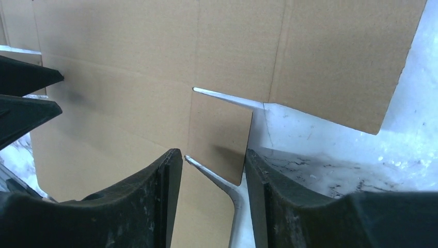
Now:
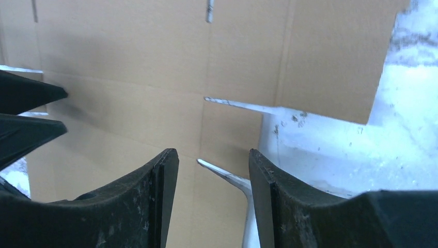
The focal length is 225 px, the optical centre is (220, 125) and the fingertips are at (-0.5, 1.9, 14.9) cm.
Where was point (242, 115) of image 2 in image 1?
[231, 111]
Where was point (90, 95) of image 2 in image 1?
[84, 80]
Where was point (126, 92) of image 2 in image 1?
[116, 77]
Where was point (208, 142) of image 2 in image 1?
[196, 138]
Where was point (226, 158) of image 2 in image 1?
[212, 157]
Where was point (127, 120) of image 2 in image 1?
[118, 107]
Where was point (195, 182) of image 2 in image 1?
[184, 182]
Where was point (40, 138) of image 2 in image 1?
[34, 119]
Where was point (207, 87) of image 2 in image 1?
[195, 76]
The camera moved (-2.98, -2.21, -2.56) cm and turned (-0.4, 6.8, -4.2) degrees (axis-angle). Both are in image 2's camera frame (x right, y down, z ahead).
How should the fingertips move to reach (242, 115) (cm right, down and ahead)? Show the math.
In image 1: (231, 111)
Lens distortion: small
Without the rotation = (231, 111) rotated by (0.4, -6.8, 4.2) degrees = (205, 109)
Disparity in x = 205 - 242 = -37 px
Pixels from centre = 205 - 220 = -15 px
Depth = (focal length * move right - pixels from centre * move ahead) / disparity = (225 * (-2.98) - (-15) * (-2.56)) / (-37) = (-670.5 - 38.4) / (-37) = -708.9 / (-37) = 19.2 cm
Right of the camera = (x - centre x) * depth / focal length = (242 - 220) * 19.2 / 225 = 1.9 cm
Down from the camera = (y - centre y) * depth / focal length = (115 - 125) * 19.2 / 225 = -0.9 cm
Offset = (right, down, depth) - fingertips = (1.9, -0.9, 19.2) - (-0.5, 1.9, 14.9) = (2.4, -2.8, 4.3) cm
Between the fingers? no
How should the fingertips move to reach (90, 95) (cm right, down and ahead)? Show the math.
In image 1: (84, 80)
Lens distortion: small
Without the rotation = (84, 80) rotated by (0.4, -6.8, 4.2) degrees = (48, 63)
Disparity in x = 48 - 90 = -42 px
Pixels from centre = 48 - 220 = -172 px
Depth = (focal length * move right - pixels from centre * move ahead) / disparity = (225 * (-2.98) - (-172) * (-2.56)) / (-42) = (-670.5 - 440.32) / (-42) = -1110.82 / (-42) = 26.4 cm
Right of the camera: about -15.4 cm
Down from the camera: about -3.6 cm
Offset = (right, down, depth) - fingertips = (-15.4, -3.6, 26.4) - (-0.5, 1.9, 14.9) = (-14.9, -5.5, 11.5) cm
Between the fingers? no
